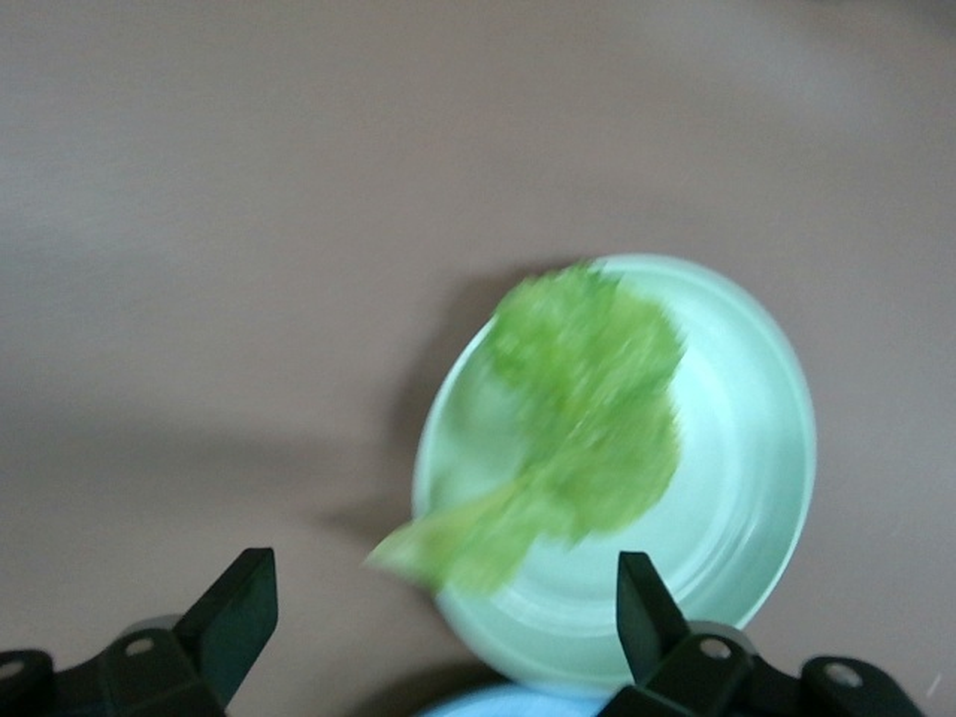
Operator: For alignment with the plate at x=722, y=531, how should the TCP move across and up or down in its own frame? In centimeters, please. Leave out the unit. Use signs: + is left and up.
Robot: -13.5, -3.6
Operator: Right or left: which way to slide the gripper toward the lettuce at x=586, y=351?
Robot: right
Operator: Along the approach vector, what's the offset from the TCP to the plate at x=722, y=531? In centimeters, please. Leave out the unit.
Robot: 13.3
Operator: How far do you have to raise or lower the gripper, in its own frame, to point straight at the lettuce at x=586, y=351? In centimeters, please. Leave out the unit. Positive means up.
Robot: 6.0
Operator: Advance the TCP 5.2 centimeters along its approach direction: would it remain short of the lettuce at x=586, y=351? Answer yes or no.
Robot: Yes
